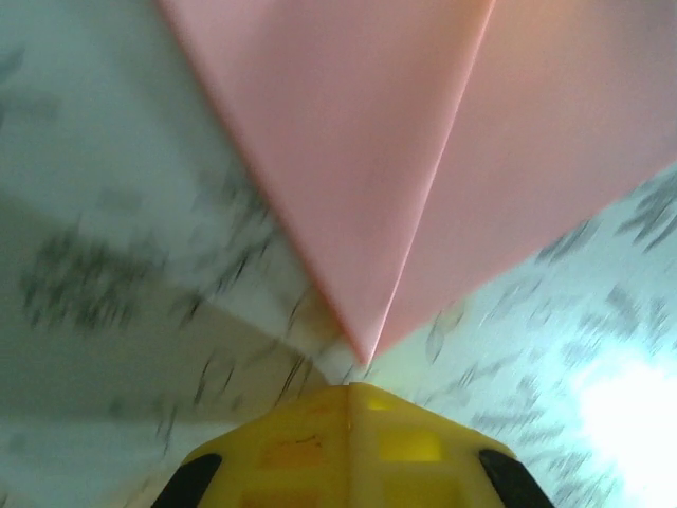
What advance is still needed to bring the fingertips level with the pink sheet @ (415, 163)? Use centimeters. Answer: Approx. 1.2 centimeters.
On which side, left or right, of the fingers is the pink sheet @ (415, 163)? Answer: Right.
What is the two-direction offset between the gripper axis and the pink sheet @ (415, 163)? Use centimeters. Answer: Right: 1.3 centimeters, then up: 5.3 centimeters.
